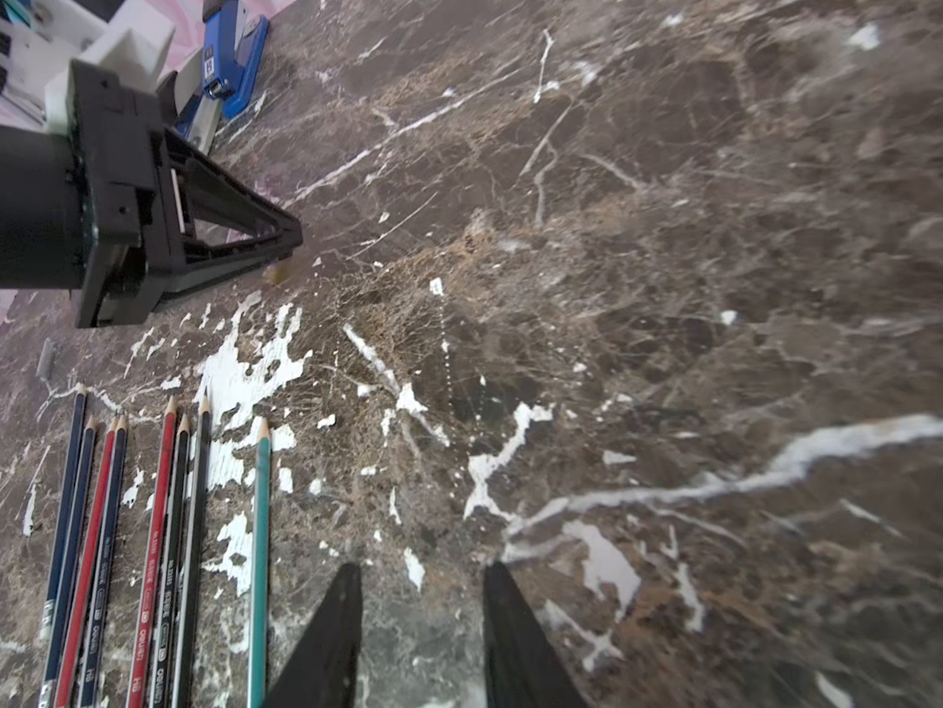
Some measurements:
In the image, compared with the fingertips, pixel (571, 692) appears lower.
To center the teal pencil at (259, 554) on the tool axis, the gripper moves 7.6 cm left and 8.3 cm down.
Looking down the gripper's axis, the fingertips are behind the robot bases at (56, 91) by 11.9 cm.
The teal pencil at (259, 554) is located 13.4 cm from the end effector's fingertips.
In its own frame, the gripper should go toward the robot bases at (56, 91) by 13.9 cm left and 9.8 cm up.
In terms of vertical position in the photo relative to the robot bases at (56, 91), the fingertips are further down.
